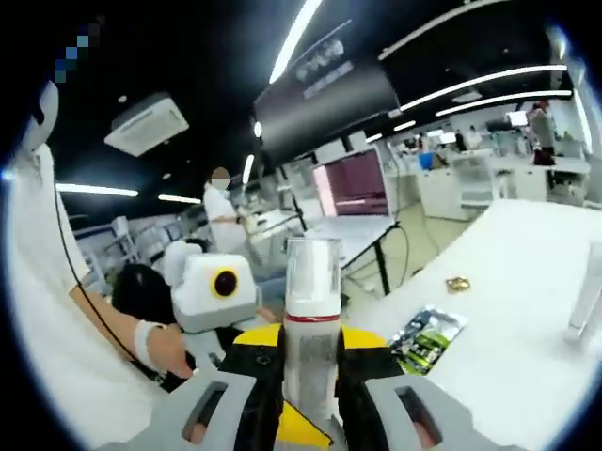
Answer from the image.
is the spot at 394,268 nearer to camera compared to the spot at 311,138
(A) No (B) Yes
A
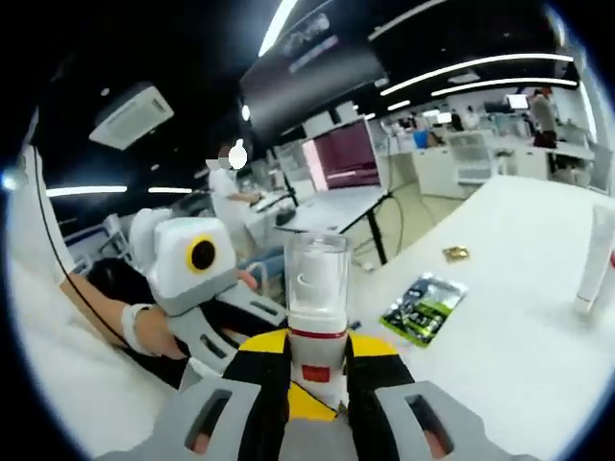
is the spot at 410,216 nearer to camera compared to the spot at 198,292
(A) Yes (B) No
B
